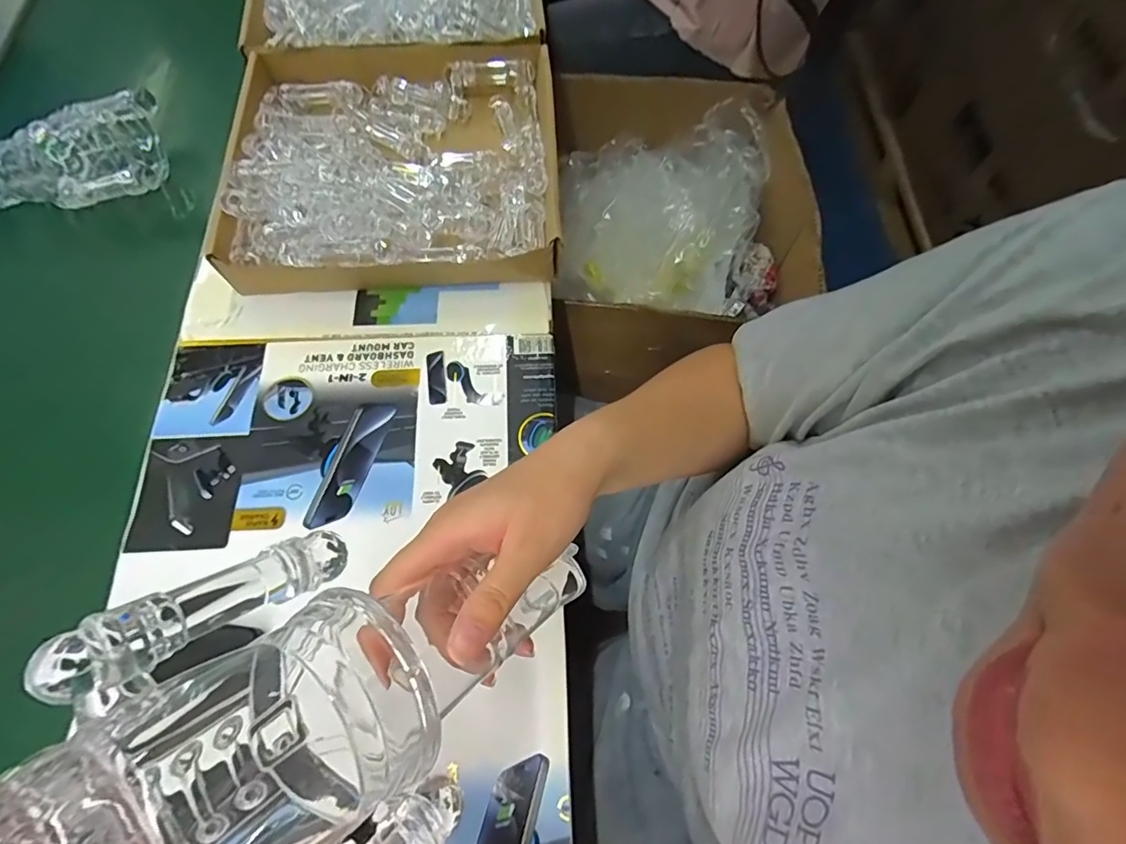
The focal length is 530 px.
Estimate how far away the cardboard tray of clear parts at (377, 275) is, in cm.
52.6
